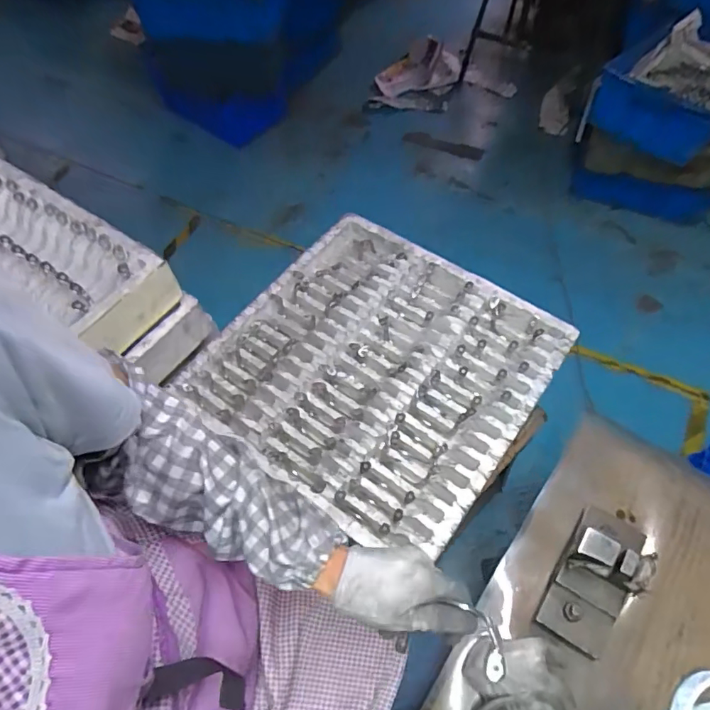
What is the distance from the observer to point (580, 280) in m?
1.994

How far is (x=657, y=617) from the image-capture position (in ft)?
1.473

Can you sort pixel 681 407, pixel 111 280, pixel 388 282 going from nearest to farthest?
pixel 111 280 < pixel 388 282 < pixel 681 407

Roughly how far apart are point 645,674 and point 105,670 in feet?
1.481

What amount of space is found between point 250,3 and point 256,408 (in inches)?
53.03

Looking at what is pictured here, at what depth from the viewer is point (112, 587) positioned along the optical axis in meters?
0.267

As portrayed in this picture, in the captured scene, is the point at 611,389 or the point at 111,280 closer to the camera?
the point at 111,280

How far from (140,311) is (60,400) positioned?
522 millimetres

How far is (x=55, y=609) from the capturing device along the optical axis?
0.236 meters

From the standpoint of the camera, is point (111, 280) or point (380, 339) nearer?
point (111, 280)

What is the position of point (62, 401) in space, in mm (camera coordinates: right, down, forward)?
(-163, 27, 283)

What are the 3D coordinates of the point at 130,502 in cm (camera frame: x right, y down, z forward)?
(-18.3, 12.2, 40.5)

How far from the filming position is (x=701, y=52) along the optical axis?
171.8 centimetres

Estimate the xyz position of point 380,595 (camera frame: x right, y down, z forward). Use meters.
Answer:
(0.020, 0.191, 0.379)

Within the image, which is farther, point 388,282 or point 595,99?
point 595,99

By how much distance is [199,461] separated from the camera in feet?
1.320

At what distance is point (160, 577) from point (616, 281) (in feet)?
6.512

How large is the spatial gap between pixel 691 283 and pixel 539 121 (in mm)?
996

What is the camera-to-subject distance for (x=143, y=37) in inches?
90.95

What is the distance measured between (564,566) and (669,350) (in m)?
1.741

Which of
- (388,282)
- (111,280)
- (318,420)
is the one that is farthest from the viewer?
(388,282)

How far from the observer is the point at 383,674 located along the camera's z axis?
0.509 metres

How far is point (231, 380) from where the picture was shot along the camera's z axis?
920 millimetres
